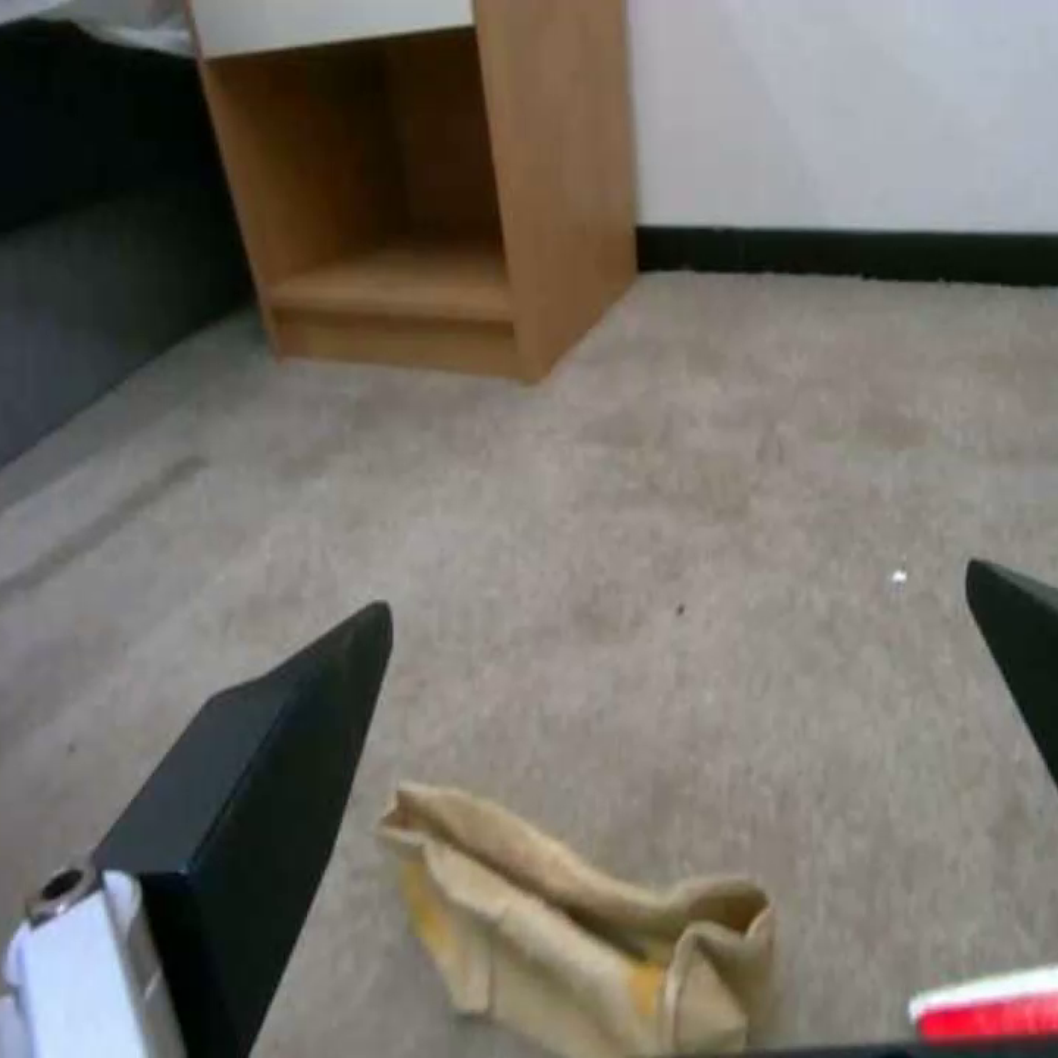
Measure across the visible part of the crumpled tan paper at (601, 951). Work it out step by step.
Physical size ≈ 16.8 cm
Edge pixels: (403, 890), (769, 1004)
Size in pixels = √((769 - 403)² + (1004 - 890)²) = 383 px
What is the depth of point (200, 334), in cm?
103.5
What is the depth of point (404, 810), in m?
0.348
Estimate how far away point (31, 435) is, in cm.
81.7
